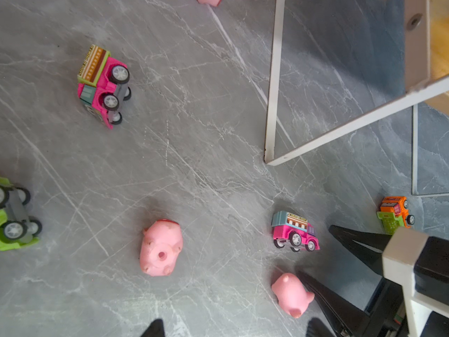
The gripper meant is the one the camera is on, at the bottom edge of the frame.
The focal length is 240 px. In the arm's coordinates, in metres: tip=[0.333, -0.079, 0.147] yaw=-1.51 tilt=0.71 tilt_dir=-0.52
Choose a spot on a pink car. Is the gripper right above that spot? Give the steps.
Pink car: pixel (103, 89)
Spot straight below the gripper: (172, 273)
Offset right in the image: about -0.059 m
Offset up in the image: about 0.136 m
Image right, in the arm's axes = (cos(yaw), sin(yaw)) = (cos(-1.51), sin(-1.51)) = (0.061, -0.998)
Image up, in the arm's axes = (-sin(yaw), cos(yaw)) = (0.998, 0.061)
Move = offset right * image right + offset up * image up = -0.059 * (0.061, -0.998) + 0.136 * (0.998, 0.061) = (0.132, 0.067) m
Goal = tip + move = (0.333, -0.079) + (0.132, 0.067) = (0.465, -0.012) m
Distance to move = sqrt(0.132^2 + 0.067^2) = 0.148 m
Lined up (within 0.02 m)? 0.148 >= 0.02, so no
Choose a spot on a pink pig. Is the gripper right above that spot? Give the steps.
Pink pig: pixel (289, 290)
Spot straight below the gripper: (172, 273)
Offset right in the image: about 0.114 m
Offset up in the image: about -0.022 m
Image right, in the arm's axes = (cos(yaw), sin(yaw)) = (cos(-1.51), sin(-1.51)) = (0.061, -0.998)
Image up, in the arm's axes = (-sin(yaw), cos(yaw)) = (0.998, 0.061)
Move = offset right * image right + offset up * image up = 0.114 * (0.061, -0.998) + (-0.022) * (0.998, 0.061) = (-0.015, -0.115) m
Goal = tip + move = (0.333, -0.079) + (-0.015, -0.115) = (0.318, -0.194) m
Distance to move = sqrt((-0.015)^2 + (-0.115)^2) = 0.116 m
Lined up (within 0.02 m)? 0.116 >= 0.02, so no
